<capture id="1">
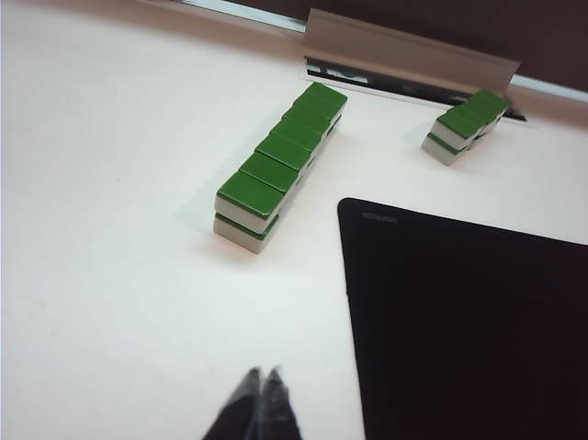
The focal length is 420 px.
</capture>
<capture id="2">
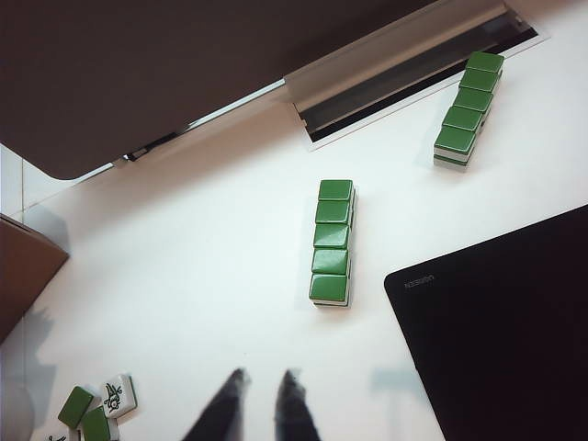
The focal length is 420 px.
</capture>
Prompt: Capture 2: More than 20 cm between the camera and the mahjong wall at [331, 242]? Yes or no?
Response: Yes

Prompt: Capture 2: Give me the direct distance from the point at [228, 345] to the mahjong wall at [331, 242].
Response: 19.3 cm

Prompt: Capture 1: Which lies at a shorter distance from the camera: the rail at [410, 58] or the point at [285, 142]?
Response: The point at [285, 142]

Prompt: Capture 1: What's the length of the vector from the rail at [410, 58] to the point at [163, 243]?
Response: 53.4 cm

